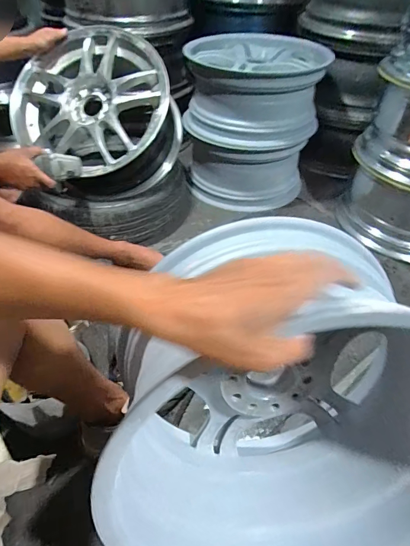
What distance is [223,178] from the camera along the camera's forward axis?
122.4 centimetres

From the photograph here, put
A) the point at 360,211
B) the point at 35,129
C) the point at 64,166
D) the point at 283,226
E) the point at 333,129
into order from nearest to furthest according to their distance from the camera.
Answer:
the point at 283,226 → the point at 64,166 → the point at 35,129 → the point at 360,211 → the point at 333,129

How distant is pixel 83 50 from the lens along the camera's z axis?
1090 millimetres

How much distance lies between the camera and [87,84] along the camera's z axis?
1055 millimetres

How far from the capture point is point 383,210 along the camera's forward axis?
3.600 feet

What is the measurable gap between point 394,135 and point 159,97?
0.67 m

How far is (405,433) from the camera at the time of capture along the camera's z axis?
0.51 metres

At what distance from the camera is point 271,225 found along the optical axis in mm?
469

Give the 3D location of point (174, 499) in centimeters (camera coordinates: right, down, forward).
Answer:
(-4.3, 31.7, 48.8)

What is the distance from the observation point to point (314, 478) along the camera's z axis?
0.56m

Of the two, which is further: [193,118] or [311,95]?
[193,118]

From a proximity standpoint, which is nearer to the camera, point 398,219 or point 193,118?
point 398,219

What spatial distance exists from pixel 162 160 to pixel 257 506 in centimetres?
94.1

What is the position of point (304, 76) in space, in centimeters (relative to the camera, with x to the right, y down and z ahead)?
(29.0, -57.1, 101.3)

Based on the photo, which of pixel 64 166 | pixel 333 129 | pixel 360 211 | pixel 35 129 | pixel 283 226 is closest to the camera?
pixel 283 226

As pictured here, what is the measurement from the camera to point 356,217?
3.894 feet

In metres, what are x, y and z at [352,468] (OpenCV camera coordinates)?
(0.232, 0.308, 0.548)

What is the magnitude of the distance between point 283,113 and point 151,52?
445 millimetres

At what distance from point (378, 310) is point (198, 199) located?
41.73 inches

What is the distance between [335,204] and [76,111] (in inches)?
35.79

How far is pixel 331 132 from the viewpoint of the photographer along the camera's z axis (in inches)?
53.64

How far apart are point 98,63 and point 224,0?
0.64m

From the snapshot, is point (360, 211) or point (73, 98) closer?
point (73, 98)
